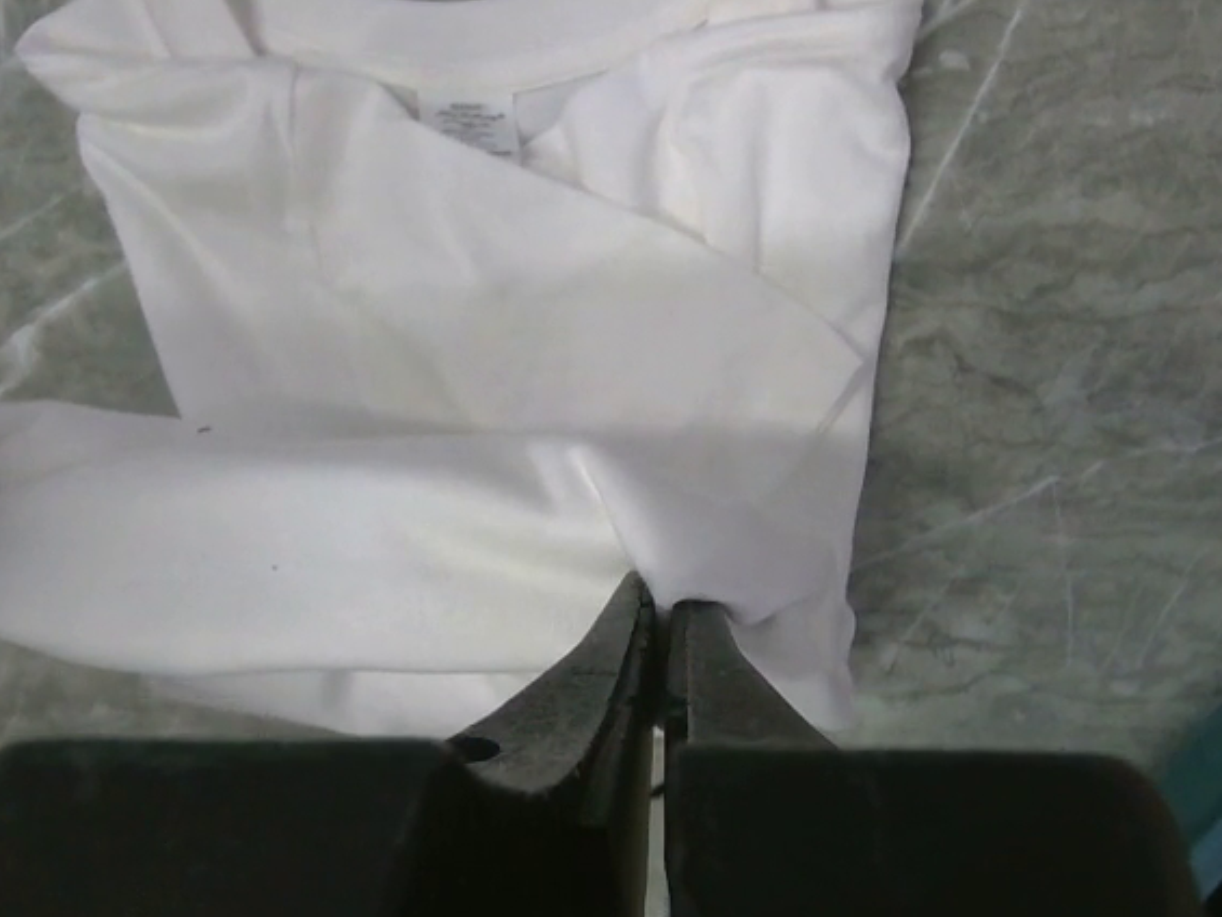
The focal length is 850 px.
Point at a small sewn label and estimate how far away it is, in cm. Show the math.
Location: (476, 122)
Endpoints: (430, 126), (517, 128)
Span in pixels = √((517 - 430)² + (128 - 126)²) = 87 px
True span ≈ 2.8 cm
Depth = focal length × true span / span in pixels = 850 × 2.8 / 87 = 27.4 cm
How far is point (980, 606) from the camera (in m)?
0.293
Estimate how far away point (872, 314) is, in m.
0.272
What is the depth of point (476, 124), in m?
0.270
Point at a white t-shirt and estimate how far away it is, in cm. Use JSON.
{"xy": [511, 275], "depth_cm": 27.8}
